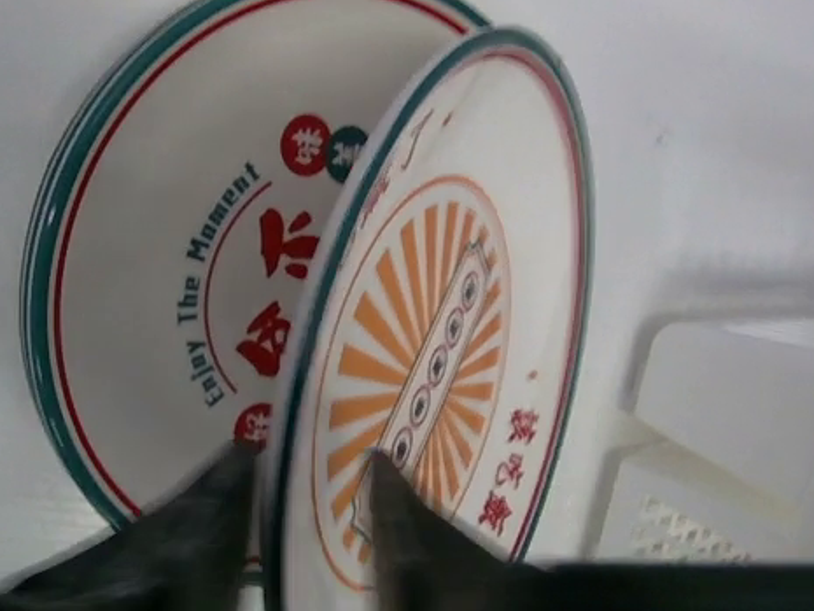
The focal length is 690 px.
**Question:** From the wrist camera view, is the teal-rimmed plate near 153,289 on the gripper's left side? Answer yes or no.
**Answer:** Yes.

**Question:** Determine the axial distance between the fingertips and the teal-rimmed plate near 153,289. Report lengths in mm. Tell me briefly.
**Answer:** 62 millimeters.

